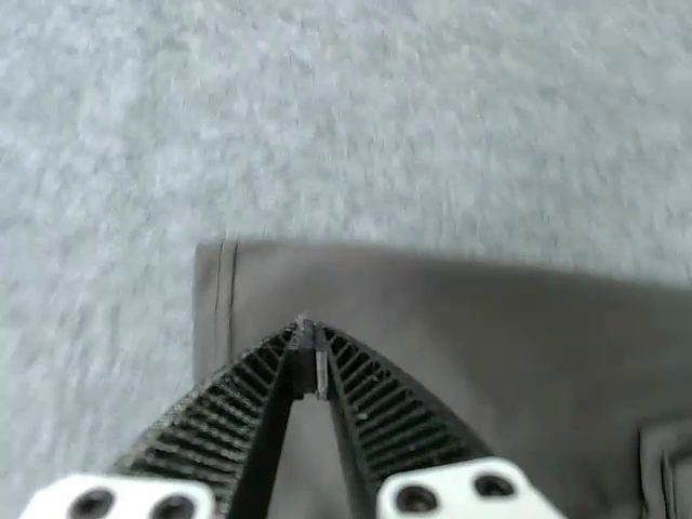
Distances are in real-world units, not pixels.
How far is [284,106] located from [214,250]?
0.256 feet

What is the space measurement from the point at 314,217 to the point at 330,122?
0.157ft

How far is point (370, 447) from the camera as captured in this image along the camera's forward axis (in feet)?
0.279

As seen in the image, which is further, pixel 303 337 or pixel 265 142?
pixel 265 142

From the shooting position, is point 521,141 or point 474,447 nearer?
point 474,447

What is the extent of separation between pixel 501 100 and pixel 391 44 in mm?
61

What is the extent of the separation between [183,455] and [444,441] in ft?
0.146

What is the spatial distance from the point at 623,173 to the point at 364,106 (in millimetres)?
132

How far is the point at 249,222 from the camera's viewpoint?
9.35 inches

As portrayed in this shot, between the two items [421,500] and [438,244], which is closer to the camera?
[421,500]

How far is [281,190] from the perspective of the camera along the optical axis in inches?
9.41

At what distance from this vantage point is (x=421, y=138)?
0.243 m

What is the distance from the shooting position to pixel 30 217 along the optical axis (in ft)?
0.767

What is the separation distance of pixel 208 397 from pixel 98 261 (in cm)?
16.4

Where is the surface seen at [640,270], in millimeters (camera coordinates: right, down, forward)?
(151, 9, 242)

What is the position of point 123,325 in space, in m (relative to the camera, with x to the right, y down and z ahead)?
(-0.099, 0.034, 0.232)

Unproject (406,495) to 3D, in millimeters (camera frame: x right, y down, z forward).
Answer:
(11, 36, 73)

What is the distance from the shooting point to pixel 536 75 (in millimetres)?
246

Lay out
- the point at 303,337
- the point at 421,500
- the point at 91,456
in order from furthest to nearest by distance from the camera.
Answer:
the point at 91,456 > the point at 303,337 > the point at 421,500

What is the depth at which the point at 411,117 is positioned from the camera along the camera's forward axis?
0.243 meters

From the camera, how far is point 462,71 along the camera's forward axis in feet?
0.805

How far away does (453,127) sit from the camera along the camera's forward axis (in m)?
0.244

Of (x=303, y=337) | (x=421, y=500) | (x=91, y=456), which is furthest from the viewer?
(x=91, y=456)
